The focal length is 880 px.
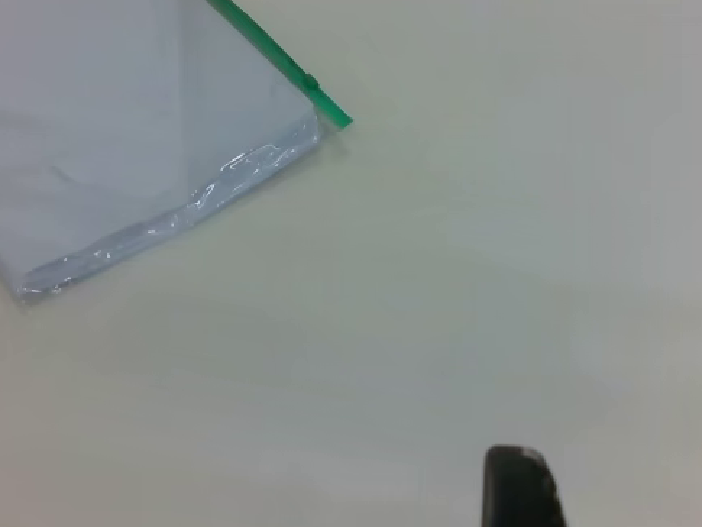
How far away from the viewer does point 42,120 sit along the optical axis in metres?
0.591

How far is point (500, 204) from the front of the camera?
0.572 metres

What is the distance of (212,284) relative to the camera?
531 mm

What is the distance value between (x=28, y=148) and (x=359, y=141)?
0.217 metres

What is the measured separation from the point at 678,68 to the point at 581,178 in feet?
0.438

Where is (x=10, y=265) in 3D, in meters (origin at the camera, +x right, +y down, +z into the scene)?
(-0.204, 0.001, 0.531)

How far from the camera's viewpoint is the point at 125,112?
59.8 centimetres

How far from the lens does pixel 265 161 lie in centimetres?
58.1

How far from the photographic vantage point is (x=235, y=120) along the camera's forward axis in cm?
59.8

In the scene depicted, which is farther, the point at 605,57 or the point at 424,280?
the point at 605,57

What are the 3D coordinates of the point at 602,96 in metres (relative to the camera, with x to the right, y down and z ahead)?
(0.178, -0.118, 0.627)

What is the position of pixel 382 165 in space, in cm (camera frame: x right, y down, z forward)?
(2.1, -6.5, 58.4)

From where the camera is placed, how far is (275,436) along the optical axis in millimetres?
482

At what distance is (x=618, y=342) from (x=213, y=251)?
0.821 ft

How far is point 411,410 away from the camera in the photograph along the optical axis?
494mm

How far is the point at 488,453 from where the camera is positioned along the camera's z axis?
0.483 meters

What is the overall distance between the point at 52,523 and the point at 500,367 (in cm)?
25.6

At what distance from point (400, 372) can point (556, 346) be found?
3.73 inches

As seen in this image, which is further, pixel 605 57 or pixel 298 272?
pixel 605 57

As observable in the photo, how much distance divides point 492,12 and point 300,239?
250mm

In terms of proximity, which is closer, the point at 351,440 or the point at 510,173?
the point at 351,440
